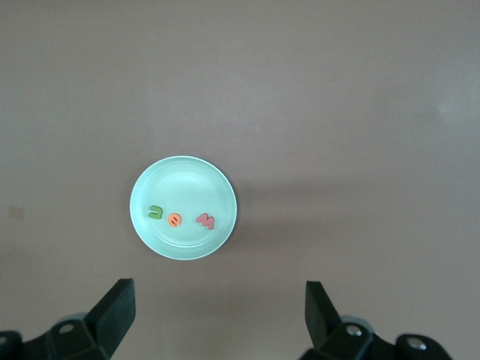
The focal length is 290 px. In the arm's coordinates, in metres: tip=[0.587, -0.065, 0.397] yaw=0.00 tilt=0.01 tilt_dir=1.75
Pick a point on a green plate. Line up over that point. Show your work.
Green plate: at (183, 180)
Where the gripper would land: (234, 193)
Gap right in the picture ≈ -0.097 m
Gap up in the picture ≈ 0.022 m
Picture right, in the arm's axes = (cos(yaw), sin(yaw)) = (cos(0.00), sin(0.00)) = (1.000, 0.000)
Picture up, in the arm's axes = (-sin(yaw), cos(yaw)) = (0.000, 1.000)
Move = gap right · picture right + gap up · picture up = -0.097 · (1.000, 0.000) + 0.022 · (0.000, 1.000) = (-0.097, 0.022) m
Goal = tip + move = (0.587, -0.065) + (-0.097, 0.022) = (0.490, -0.043) m
Length of the move = √((-0.097)² + 0.022²) = 0.099 m
Lined up to begin with (within 0.02 m)? 0.099 ≥ 0.02, so no
